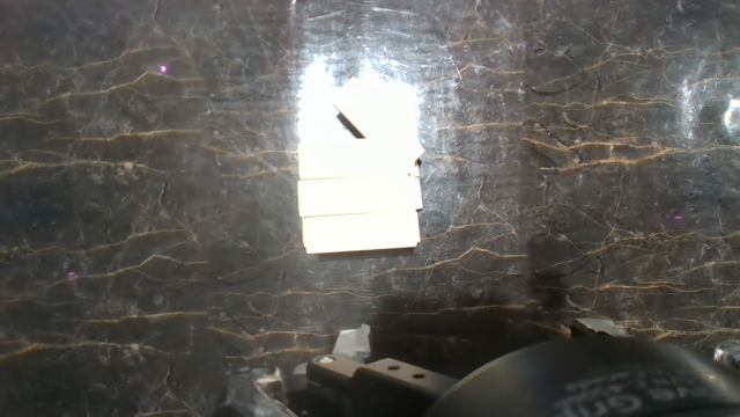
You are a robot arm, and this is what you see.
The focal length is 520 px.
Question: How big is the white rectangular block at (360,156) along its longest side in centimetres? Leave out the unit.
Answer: 8.4

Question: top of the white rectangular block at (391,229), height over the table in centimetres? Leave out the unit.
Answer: 7.1

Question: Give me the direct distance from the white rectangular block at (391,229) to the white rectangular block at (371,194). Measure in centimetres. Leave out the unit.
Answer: 2.8

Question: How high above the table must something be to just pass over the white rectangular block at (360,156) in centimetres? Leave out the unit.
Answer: 7.0

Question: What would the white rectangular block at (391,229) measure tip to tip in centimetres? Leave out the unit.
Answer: 7.8

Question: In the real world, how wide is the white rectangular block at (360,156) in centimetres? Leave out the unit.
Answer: 2.4

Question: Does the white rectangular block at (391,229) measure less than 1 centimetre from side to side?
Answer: nope

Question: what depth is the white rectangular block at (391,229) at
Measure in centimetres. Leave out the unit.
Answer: 35.4

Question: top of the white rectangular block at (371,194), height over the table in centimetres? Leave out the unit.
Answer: 7.1

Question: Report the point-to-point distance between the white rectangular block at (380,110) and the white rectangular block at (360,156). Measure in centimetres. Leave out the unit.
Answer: 8.2

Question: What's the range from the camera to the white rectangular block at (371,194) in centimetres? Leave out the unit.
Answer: 35.4

